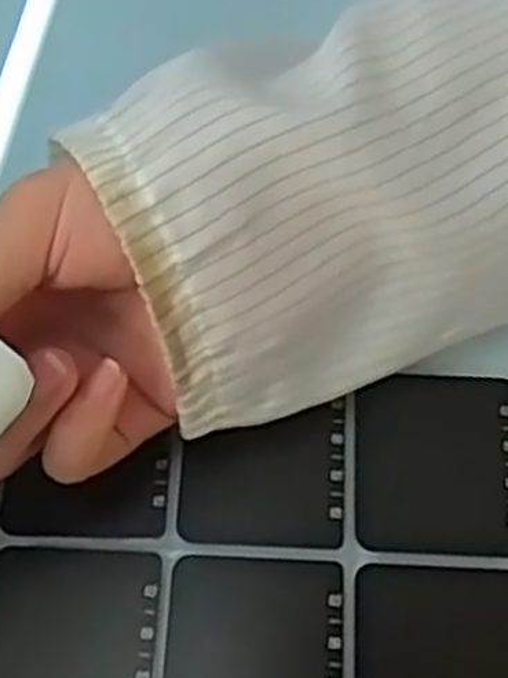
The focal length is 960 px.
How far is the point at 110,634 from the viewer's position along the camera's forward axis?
11.00 inches

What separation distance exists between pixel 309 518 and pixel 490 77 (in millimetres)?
139

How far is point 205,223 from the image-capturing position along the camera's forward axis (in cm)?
23.7

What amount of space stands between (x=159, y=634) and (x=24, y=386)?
0.09 m

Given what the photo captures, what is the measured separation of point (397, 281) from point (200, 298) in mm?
59

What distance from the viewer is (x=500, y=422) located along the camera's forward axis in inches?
11.92

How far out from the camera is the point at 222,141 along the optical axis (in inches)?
9.27

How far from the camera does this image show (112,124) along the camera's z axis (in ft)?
0.82

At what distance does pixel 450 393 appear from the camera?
307 millimetres

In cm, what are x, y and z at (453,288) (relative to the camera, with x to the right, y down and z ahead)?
(5.7, -1.5, 27.4)

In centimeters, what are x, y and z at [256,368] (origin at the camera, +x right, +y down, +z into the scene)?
(0.1, 0.8, 26.4)

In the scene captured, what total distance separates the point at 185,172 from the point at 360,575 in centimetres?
12.9

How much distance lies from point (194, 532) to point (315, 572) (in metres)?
0.04

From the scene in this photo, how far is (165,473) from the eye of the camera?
0.30 m

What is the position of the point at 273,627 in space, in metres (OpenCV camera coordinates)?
(0.006, 0.081, 0.280)

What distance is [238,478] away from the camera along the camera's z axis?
0.982ft

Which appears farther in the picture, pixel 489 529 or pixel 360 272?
pixel 489 529

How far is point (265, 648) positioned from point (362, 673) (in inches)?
1.10

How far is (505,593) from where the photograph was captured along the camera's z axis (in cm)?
28.2
